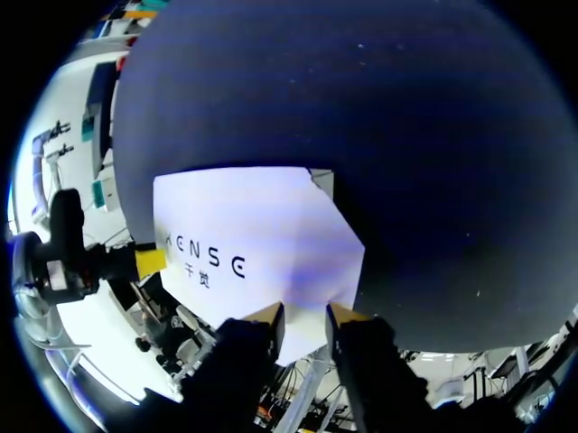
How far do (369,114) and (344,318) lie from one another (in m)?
0.125

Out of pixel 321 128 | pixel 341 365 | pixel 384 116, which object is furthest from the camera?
pixel 321 128

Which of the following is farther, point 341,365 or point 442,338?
point 442,338

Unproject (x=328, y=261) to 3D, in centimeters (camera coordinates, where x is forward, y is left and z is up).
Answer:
(10.4, -1.5, -1.7)

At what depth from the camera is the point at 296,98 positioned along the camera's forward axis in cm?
11.6

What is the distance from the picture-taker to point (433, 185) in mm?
102

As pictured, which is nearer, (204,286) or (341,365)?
(341,365)

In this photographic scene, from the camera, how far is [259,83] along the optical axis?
0.119m

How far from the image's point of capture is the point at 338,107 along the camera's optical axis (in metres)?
0.108

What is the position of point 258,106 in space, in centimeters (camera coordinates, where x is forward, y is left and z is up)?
(12.9, 3.6, 10.3)

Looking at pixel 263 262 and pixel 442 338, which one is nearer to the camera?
pixel 263 262

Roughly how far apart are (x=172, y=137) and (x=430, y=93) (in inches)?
11.10

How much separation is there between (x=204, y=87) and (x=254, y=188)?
0.151 meters

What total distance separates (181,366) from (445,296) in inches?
158.59

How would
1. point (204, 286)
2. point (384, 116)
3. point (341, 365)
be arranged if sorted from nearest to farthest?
point (341, 365)
point (384, 116)
point (204, 286)

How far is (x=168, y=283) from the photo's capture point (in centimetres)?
18.3

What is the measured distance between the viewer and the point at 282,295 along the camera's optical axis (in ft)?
0.370

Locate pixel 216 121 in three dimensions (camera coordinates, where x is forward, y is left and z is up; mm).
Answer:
(150, 85, 109)

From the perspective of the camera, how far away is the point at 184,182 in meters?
0.144

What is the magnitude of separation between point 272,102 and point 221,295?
161 millimetres

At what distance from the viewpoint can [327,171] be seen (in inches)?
4.86

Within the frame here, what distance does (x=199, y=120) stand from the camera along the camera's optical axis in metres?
0.158

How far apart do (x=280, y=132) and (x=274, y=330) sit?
0.442 feet
